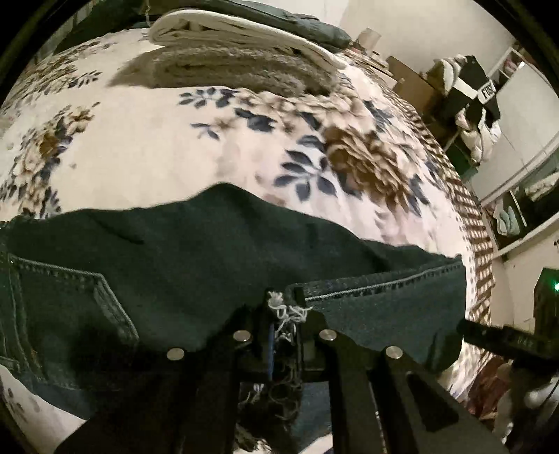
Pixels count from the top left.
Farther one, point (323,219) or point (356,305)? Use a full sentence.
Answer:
Seen from the camera, of point (323,219) and point (356,305) the further one is point (323,219).
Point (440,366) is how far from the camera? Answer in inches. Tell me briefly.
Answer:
Point (440,366) appears at a camera distance of 6.2 in.
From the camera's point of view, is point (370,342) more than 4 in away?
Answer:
Yes.
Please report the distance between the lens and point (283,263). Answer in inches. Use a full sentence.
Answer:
From the look of it, point (283,263) is 6.6 in from the camera.
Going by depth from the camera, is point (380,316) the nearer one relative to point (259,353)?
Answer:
No.
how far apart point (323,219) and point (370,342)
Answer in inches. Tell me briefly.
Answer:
Straight-line distance, point (323,219) to point (370,342): 4.7 in.
